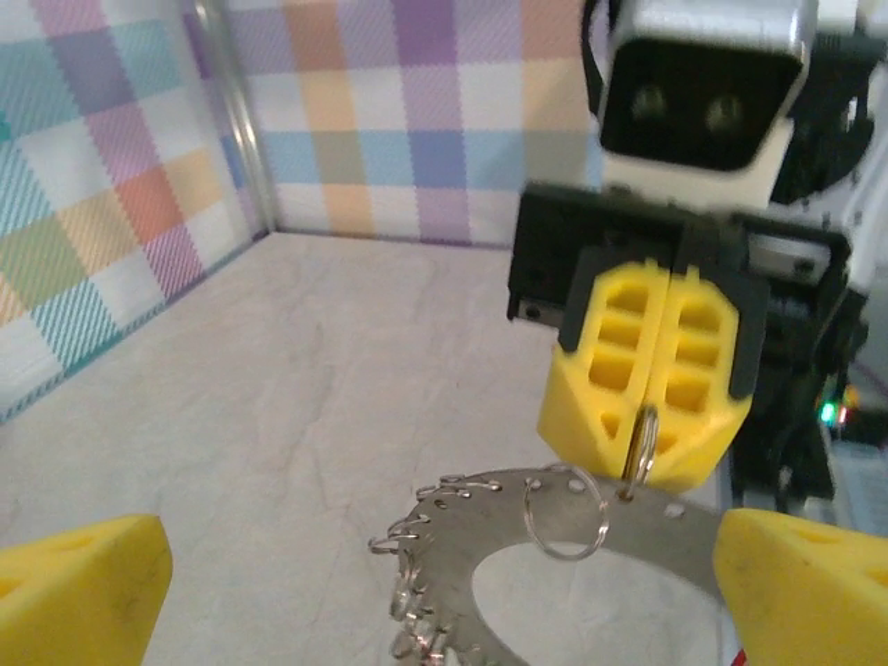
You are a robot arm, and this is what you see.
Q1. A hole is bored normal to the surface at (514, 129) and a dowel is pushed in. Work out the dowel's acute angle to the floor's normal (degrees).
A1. 89 deg

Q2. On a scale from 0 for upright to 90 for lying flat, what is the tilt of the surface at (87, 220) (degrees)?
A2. 1 deg

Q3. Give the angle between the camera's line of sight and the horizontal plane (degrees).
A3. 35 deg

